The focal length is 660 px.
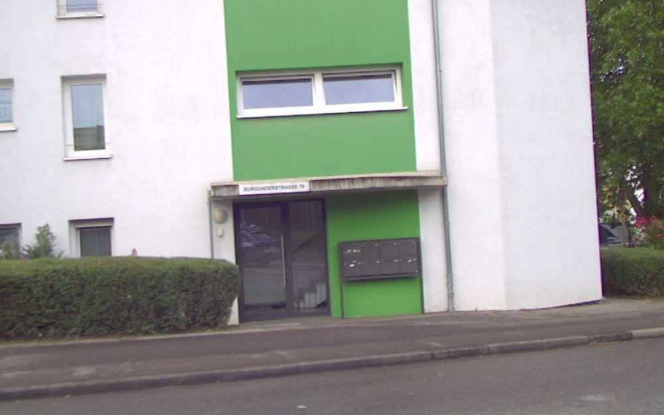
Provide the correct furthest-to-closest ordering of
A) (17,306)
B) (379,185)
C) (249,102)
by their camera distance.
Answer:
1. (249,102)
2. (379,185)
3. (17,306)

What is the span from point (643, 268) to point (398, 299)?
6.55 meters

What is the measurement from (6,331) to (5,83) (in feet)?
18.1

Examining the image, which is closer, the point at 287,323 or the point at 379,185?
the point at 287,323

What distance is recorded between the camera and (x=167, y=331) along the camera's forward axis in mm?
10160

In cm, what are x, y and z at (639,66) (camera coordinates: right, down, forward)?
(1176, -526, 2772)

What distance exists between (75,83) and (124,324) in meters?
5.35

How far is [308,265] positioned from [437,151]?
11.7 ft

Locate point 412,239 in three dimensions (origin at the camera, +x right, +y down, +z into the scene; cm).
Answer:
(154, 62, 1331)

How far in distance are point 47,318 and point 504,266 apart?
8.92 meters

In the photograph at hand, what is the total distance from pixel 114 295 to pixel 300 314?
4.59 m

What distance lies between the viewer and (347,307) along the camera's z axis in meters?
13.3

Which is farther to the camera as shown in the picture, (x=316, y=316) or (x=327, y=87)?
(x=327, y=87)

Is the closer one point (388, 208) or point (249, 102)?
point (388, 208)

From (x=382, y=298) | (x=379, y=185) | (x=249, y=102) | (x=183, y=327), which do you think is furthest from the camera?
(x=249, y=102)

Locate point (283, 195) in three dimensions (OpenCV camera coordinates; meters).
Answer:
(-1.00, -0.23, 13.10)

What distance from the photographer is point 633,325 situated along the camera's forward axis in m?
11.7

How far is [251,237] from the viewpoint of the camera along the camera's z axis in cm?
1564

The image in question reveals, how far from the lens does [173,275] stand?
10.0 metres

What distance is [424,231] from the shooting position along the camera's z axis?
1360 cm

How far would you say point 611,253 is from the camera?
56.5 feet

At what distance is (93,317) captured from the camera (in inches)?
378

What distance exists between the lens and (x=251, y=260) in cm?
1560
